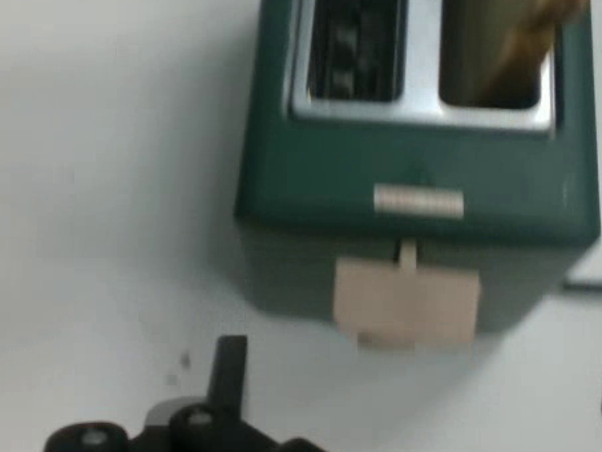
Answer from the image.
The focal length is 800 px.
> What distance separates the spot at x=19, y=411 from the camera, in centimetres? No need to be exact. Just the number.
42
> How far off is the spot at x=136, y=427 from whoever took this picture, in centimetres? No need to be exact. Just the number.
41
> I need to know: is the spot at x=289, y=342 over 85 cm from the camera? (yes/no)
No
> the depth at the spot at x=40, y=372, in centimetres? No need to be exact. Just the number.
43
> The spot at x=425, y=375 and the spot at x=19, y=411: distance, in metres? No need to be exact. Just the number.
0.21
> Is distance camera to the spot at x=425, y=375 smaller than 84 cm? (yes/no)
Yes
